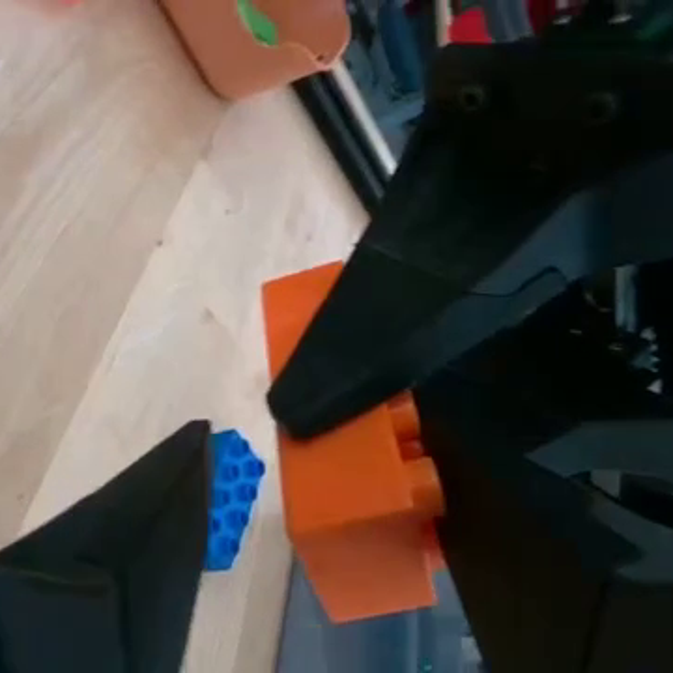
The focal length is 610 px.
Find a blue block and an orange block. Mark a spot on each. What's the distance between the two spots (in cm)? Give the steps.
Blue block: pixel (238, 468), depth: about 30.3 cm
Orange block: pixel (361, 496), depth: about 9.1 cm
Gap in the image plane: about 4.7 cm
Depth gap = 30.3 - 9.1 = 21.2 cm
Distance = sqrt(gap in the image plane^2 + depth gap^2) = sqrt(4.7^2 + 21.2^2) = 21.7 cm
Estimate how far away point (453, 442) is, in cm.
9.4
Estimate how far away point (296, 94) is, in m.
0.57
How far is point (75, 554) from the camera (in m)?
0.06
